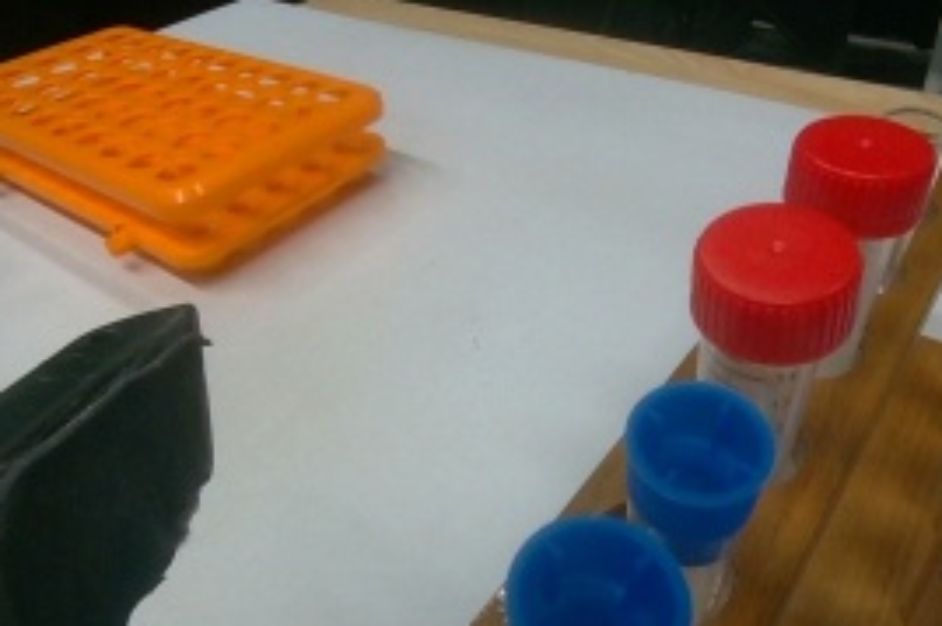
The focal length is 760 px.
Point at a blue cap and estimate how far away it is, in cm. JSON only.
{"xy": [698, 435], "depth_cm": 8.8}
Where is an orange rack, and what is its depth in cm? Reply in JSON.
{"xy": [183, 141], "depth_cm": 34.6}
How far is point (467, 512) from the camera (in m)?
0.227
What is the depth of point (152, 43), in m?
0.463
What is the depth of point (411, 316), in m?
0.304
